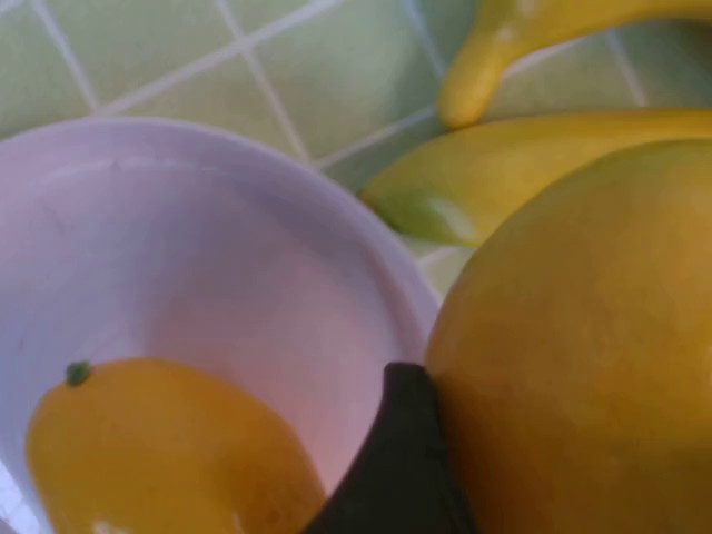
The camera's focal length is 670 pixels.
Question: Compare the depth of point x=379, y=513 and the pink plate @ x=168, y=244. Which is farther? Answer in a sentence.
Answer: For point x=379, y=513 versus the pink plate @ x=168, y=244, the deeper object is the pink plate @ x=168, y=244.

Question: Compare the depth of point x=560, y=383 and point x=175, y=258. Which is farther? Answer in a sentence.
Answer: For point x=560, y=383 versus point x=175, y=258, the deeper object is point x=175, y=258.

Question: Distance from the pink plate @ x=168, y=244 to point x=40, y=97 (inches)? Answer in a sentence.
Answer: distance from point x=40, y=97 to the pink plate @ x=168, y=244 is roughly 2.4 inches

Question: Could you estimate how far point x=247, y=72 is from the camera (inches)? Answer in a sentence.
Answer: The distance from the camera to point x=247, y=72 comes out to 8.6 inches.

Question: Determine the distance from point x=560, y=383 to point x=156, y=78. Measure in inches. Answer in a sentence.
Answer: Between point x=560, y=383 and point x=156, y=78, the distance is 7.1 inches.

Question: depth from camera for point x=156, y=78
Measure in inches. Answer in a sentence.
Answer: The depth of point x=156, y=78 is 8.7 inches.

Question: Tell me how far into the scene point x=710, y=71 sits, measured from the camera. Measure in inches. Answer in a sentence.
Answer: From where the picture was taken, point x=710, y=71 is about 8.4 inches away.

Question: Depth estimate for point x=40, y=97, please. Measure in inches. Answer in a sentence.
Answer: The camera depth at point x=40, y=97 is 8.7 inches.

